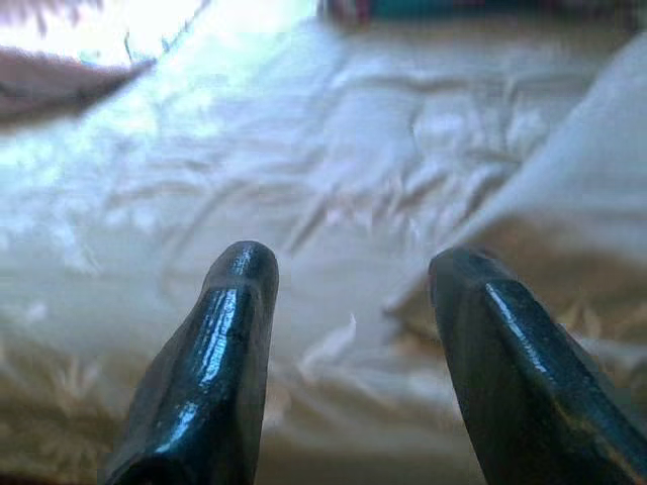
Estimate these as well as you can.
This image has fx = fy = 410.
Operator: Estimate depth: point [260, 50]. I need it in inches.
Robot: Approx. 33.5in.
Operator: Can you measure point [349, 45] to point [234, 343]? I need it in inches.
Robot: Approx. 35.2in.
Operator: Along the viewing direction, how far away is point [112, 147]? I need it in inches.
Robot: Approx. 25.0in.
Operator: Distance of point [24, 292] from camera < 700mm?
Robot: Yes.
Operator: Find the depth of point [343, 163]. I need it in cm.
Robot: Approx. 58.1cm.
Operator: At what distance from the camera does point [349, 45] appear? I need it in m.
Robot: Approx. 0.846m.
